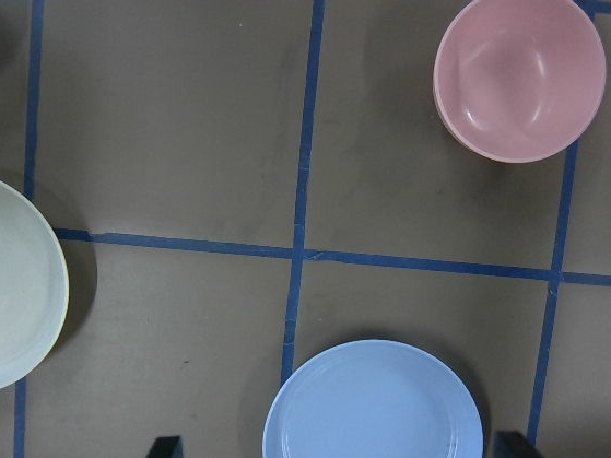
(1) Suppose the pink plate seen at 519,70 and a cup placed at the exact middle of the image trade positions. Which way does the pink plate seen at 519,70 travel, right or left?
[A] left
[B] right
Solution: A
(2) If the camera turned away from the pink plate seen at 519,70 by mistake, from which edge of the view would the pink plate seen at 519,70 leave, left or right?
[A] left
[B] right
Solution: B
